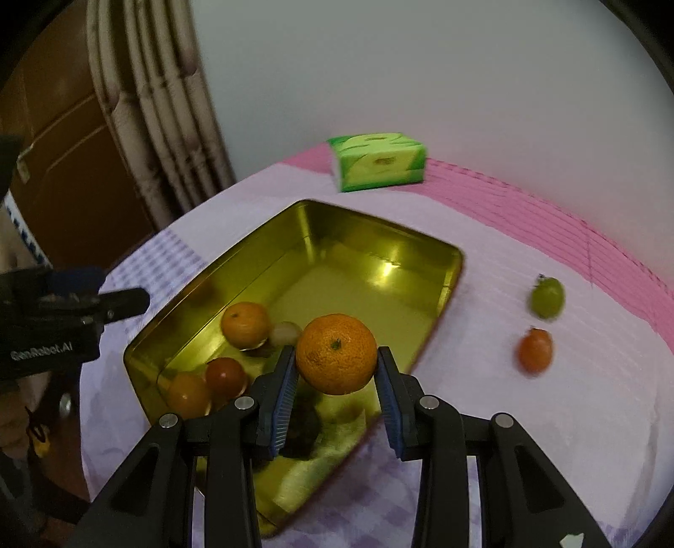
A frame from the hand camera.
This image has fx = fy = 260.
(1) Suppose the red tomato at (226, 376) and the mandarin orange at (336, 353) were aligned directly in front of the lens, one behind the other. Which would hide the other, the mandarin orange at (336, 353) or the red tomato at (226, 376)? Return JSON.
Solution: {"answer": "the mandarin orange"}
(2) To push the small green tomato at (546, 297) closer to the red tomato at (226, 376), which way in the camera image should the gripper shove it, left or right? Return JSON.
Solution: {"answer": "left"}
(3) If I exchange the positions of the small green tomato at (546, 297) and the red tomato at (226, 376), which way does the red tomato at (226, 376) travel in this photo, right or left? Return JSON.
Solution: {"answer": "right"}
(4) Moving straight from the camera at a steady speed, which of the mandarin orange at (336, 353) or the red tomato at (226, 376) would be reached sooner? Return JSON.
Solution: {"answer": "the mandarin orange"}
